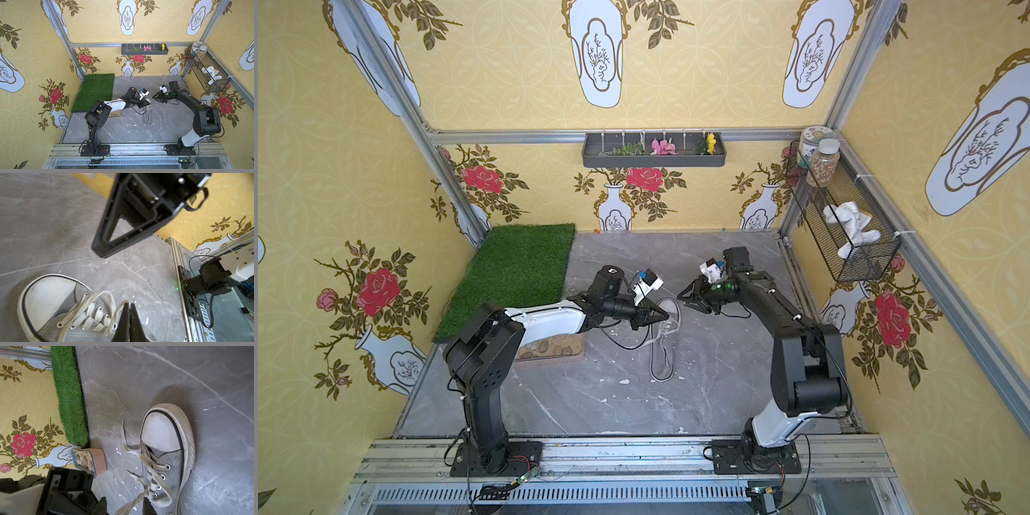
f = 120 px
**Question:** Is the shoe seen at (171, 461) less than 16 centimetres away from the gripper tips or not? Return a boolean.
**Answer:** True

